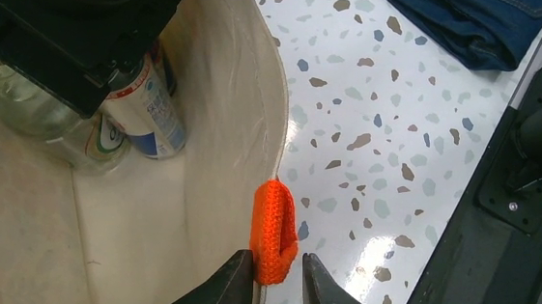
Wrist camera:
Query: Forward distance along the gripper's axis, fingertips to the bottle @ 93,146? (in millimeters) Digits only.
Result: 157
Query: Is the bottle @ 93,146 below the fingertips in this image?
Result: no
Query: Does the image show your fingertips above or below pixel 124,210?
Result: below
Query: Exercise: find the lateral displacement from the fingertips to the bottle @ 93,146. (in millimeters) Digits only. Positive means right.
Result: -159
